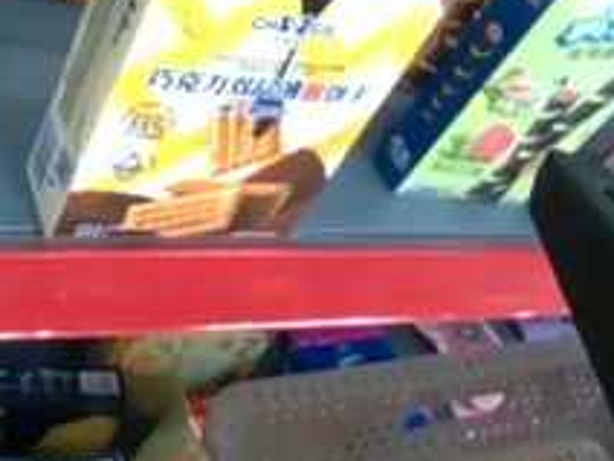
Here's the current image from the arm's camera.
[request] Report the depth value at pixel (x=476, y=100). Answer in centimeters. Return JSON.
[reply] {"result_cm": 46.0}
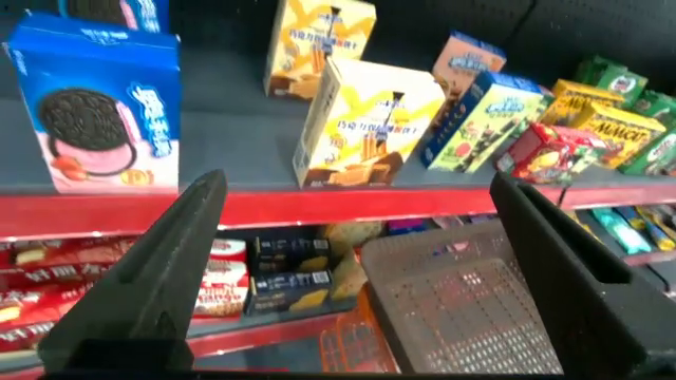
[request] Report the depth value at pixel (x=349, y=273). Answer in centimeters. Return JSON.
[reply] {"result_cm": 77.6}
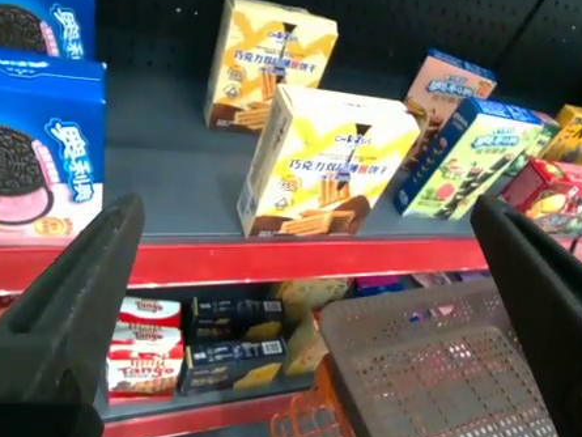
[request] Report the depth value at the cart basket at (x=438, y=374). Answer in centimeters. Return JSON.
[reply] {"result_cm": 53.2}
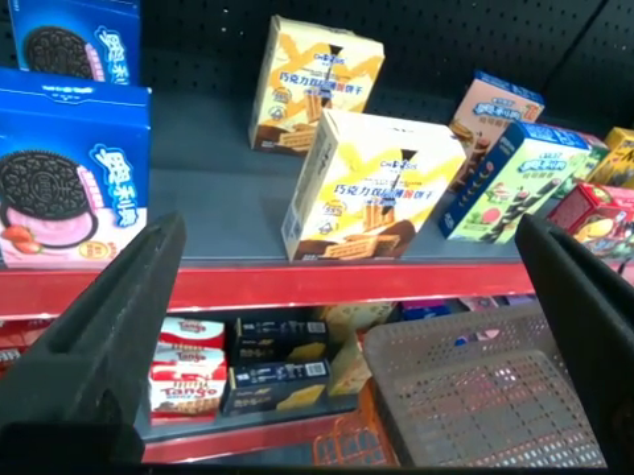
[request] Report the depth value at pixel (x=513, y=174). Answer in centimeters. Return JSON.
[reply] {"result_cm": 42.0}
